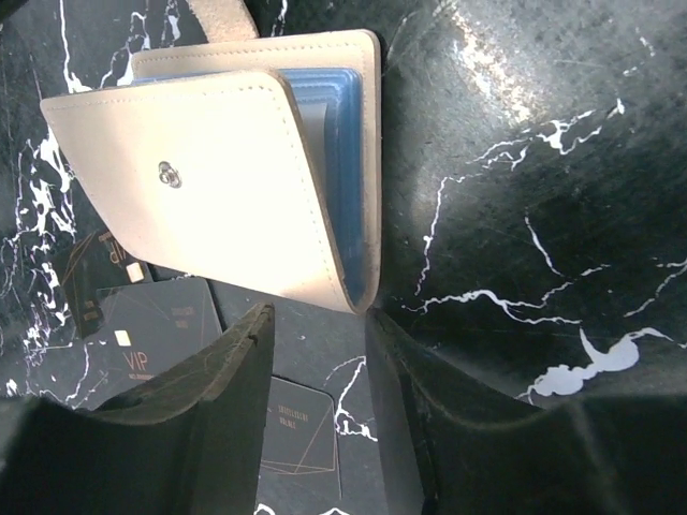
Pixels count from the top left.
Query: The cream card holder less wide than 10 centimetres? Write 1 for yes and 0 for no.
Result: 1
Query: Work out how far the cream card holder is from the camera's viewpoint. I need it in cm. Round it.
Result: 13 centimetres
